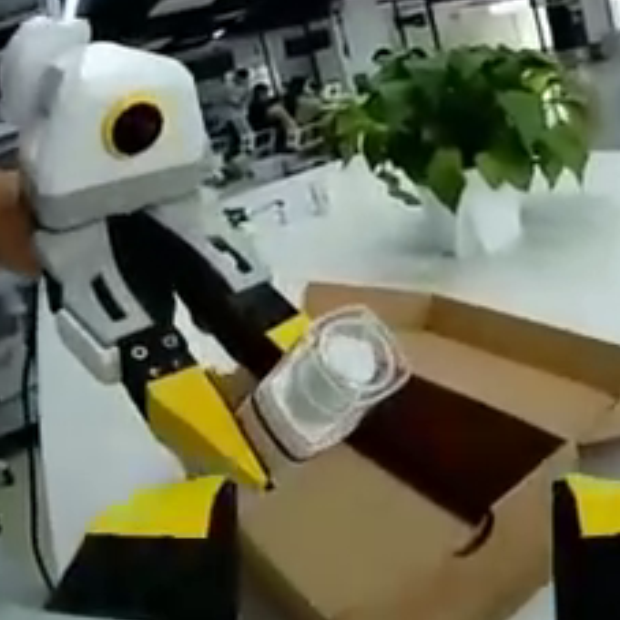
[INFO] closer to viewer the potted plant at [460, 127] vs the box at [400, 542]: The box.
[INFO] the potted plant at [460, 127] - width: 29 centimetres.
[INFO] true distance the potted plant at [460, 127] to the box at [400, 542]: 51 centimetres.
